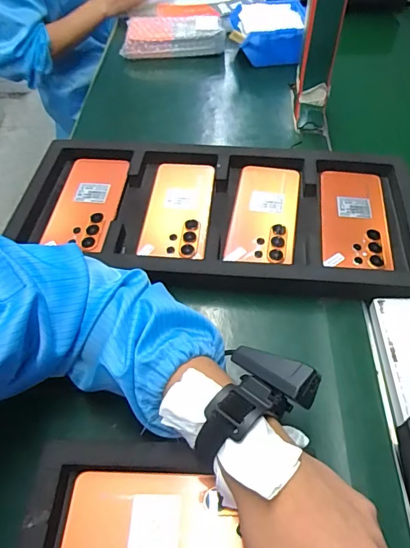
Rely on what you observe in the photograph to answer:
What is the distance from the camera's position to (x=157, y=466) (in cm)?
35.1

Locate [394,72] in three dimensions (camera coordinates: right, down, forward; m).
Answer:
(0.458, -0.486, 1.034)

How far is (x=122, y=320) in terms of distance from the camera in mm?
361

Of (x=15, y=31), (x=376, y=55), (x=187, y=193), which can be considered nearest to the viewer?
(x=187, y=193)

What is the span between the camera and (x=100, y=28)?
943 mm

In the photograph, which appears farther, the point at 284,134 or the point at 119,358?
the point at 284,134

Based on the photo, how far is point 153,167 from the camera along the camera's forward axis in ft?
1.976

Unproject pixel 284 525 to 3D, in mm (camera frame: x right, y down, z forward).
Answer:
(51, 160, 276)

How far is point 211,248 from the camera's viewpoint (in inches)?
19.09

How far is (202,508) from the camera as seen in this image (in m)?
0.337

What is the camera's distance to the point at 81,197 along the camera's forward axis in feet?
1.838

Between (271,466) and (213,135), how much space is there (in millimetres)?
507

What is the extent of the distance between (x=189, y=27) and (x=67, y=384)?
67.4 cm

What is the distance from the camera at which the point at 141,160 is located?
585mm

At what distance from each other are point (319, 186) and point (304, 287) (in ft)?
0.528

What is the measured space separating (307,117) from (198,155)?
19.2 centimetres

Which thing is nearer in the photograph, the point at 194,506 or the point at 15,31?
the point at 194,506

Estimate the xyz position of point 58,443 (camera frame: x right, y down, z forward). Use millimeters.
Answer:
(-120, 139, 362)

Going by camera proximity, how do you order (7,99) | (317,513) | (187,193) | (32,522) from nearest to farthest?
(317,513) < (32,522) < (187,193) < (7,99)

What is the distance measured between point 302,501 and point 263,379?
89 mm

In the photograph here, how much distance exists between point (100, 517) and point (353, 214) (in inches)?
16.32

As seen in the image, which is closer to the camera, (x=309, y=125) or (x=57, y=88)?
(x=309, y=125)

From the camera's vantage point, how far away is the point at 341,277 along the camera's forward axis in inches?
17.84
